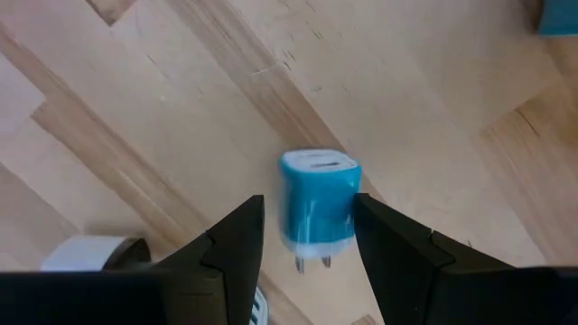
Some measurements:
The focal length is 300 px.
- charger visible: Yes.
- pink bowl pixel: No pink bowl visible.
